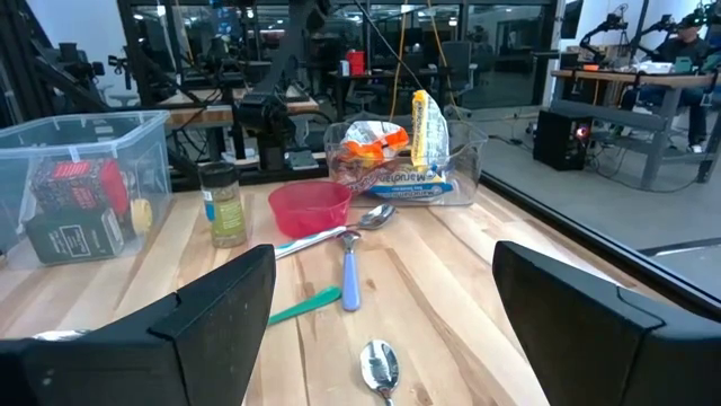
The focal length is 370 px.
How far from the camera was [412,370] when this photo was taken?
29.2 cm

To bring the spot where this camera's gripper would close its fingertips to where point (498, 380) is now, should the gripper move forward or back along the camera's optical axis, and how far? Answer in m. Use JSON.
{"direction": "forward", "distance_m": 0.172}

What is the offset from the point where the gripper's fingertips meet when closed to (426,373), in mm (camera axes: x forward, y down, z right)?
(180, 118, 42)

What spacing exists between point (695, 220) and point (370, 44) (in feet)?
11.395

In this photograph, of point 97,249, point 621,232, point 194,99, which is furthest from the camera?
point 621,232

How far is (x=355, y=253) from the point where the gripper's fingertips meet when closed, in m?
0.358

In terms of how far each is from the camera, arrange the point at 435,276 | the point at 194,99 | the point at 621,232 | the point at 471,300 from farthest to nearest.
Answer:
the point at 621,232 → the point at 194,99 → the point at 435,276 → the point at 471,300

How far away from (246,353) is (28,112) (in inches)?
27.80

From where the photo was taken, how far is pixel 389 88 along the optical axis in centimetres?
436.6

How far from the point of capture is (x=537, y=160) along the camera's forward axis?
3484 mm

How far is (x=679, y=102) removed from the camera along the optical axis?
9.504 feet

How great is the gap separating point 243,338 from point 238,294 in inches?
0.45

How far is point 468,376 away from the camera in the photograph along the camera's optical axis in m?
0.286

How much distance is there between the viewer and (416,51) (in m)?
4.620

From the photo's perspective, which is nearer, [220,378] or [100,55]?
[220,378]

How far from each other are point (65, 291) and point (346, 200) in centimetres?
33.8

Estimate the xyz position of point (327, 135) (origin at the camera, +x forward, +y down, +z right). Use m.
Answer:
(0.604, -0.106, -0.052)

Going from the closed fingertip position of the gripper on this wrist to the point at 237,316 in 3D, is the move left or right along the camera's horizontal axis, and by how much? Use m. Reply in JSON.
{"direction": "left", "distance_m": 0.037}

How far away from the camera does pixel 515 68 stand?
520.8 centimetres

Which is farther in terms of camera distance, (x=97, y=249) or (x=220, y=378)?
(x=97, y=249)

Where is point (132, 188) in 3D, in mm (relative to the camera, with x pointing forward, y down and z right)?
(461, -15, -287)

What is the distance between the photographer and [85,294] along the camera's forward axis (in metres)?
0.393

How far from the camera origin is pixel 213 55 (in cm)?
175.3

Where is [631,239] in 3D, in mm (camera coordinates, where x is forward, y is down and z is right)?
(2109, 226, 1576)

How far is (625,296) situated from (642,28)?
4.464m

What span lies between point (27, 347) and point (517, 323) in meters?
0.096

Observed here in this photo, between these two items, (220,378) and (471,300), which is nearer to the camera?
(220,378)
